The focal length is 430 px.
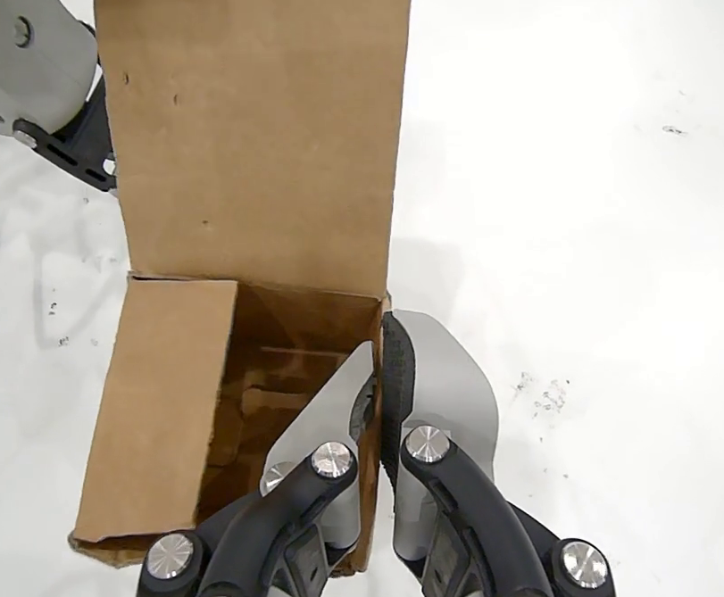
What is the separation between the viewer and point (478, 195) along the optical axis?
0.772ft

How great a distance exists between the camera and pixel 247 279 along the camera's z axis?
0.142 metres

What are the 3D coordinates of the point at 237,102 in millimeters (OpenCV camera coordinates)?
(-33, -50, 121)

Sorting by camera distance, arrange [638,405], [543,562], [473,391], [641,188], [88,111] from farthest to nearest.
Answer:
[641,188], [638,405], [88,111], [473,391], [543,562]

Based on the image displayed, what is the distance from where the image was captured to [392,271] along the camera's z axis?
227 millimetres

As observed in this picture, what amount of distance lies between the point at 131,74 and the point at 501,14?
0.790 ft

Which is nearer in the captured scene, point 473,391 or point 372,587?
point 473,391

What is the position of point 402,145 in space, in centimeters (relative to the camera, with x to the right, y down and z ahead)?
(1.9, -8.4, 25.1)

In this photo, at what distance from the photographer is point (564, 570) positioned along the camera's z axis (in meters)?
0.061

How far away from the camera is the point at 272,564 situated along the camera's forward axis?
0.217ft

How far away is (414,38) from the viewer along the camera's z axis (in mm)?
275

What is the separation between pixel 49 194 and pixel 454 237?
0.759 feet

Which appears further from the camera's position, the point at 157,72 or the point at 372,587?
the point at 372,587

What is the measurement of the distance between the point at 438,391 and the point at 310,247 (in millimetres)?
62

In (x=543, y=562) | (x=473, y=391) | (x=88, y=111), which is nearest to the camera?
(x=543, y=562)

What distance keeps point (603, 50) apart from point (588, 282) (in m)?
0.150

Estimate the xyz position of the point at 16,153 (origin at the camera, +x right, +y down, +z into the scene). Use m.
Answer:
(-0.210, -0.087, 0.282)

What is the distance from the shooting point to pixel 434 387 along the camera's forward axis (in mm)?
100

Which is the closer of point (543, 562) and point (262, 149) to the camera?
point (543, 562)

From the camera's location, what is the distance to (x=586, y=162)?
234 mm

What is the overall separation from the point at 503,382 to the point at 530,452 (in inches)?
1.35

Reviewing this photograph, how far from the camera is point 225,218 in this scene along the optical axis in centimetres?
13.4

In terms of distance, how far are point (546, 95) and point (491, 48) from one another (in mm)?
46
